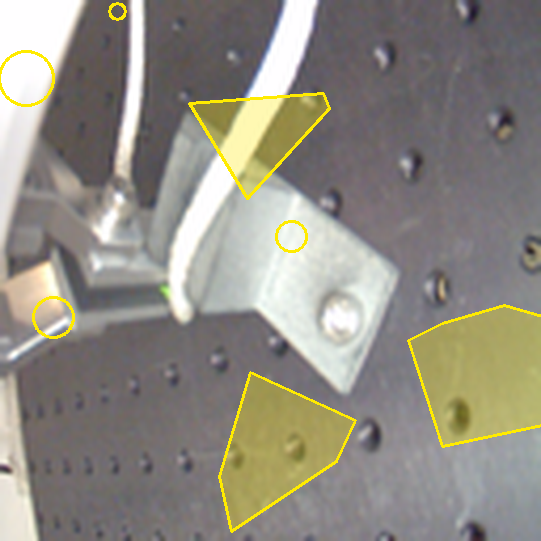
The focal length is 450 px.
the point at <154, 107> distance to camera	16.4 cm.
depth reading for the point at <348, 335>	10.7 cm.
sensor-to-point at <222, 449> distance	14.0 cm.
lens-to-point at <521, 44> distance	8.8 cm.
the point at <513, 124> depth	9.2 cm.
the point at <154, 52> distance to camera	16.5 cm.
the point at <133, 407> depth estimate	16.9 cm.
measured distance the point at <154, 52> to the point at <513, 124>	13.2 cm.
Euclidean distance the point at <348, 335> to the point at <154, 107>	10.3 cm.
